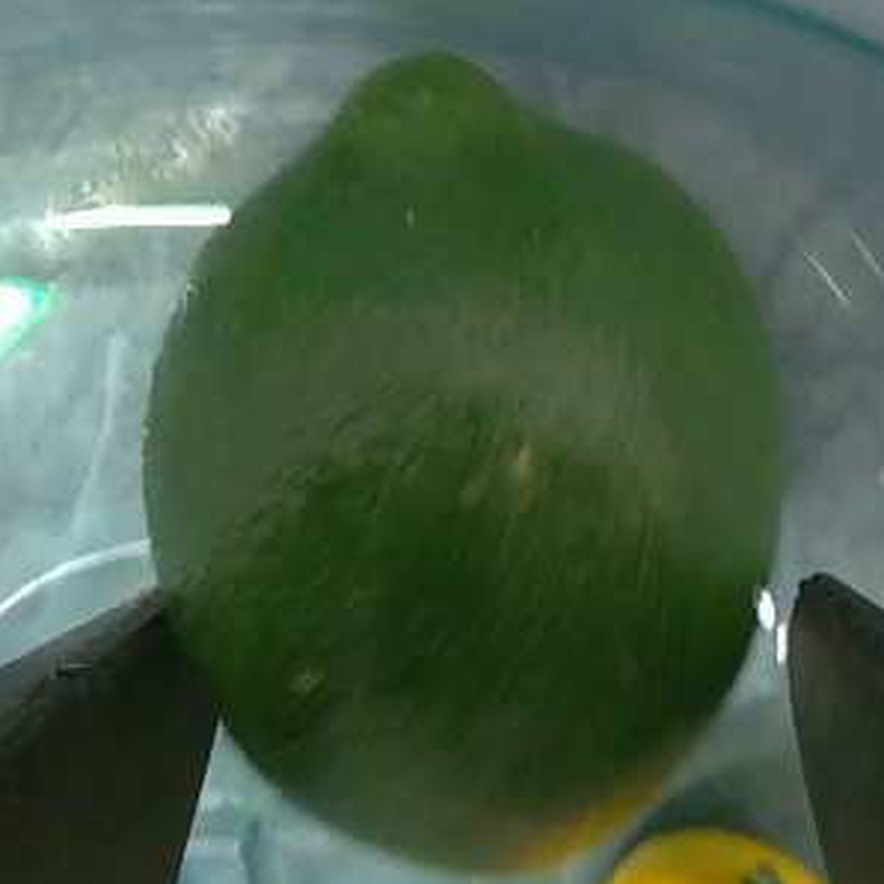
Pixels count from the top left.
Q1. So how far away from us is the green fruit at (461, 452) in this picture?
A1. ~10.8 centimeters

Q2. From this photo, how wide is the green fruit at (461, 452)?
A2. ~7.0 centimeters

